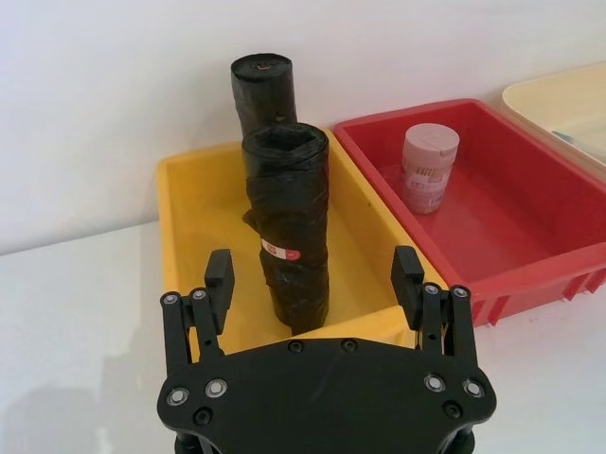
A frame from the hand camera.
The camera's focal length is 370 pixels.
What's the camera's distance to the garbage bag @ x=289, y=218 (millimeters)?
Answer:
Depth: 219mm.
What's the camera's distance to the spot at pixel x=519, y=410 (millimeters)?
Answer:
Depth: 263mm.
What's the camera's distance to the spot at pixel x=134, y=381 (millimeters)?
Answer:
Depth: 275mm.
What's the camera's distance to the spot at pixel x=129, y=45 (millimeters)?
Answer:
Depth: 283mm.
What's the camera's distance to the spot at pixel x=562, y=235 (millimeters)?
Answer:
Depth: 356mm.
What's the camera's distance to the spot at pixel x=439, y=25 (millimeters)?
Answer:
Depth: 375mm.
